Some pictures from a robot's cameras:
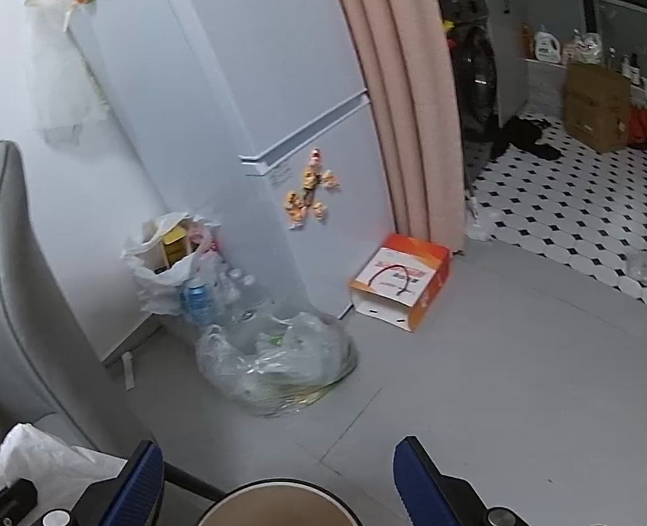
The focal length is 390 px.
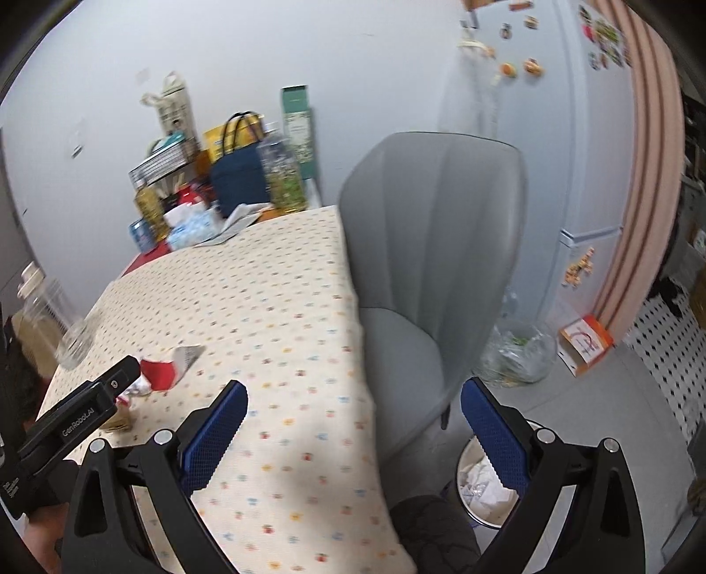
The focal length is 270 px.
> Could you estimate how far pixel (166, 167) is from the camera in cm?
Pixel (166, 167) lies at roughly 70.1 cm from the camera.
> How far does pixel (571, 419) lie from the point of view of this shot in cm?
Pixel (571, 419) has a depth from the camera of 72.7 cm.
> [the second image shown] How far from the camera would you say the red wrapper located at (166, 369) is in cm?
From the lens, the red wrapper located at (166, 369) is about 28.3 cm away.
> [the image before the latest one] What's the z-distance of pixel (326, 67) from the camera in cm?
The camera sees pixel (326, 67) at a depth of 85.6 cm.
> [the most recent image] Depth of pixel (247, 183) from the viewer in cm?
The estimated depth of pixel (247, 183) from the camera is 63.1 cm.
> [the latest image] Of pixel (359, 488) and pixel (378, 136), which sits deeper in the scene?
Of the two, pixel (359, 488) and pixel (378, 136), the farther is pixel (378, 136).
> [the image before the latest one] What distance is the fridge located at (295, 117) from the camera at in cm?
The estimated depth of the fridge located at (295, 117) from the camera is 81.7 cm.
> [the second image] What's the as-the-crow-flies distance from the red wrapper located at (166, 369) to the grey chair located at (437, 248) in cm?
The red wrapper located at (166, 369) and the grey chair located at (437, 248) are 54.0 cm apart.
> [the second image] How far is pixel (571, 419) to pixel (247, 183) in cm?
Pixel (247, 183) lies at a distance from pixel (571, 419) of about 137.2 cm.
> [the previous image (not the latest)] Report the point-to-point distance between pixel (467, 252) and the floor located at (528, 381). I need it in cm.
Pixel (467, 252) and the floor located at (528, 381) are 52.6 cm apart.
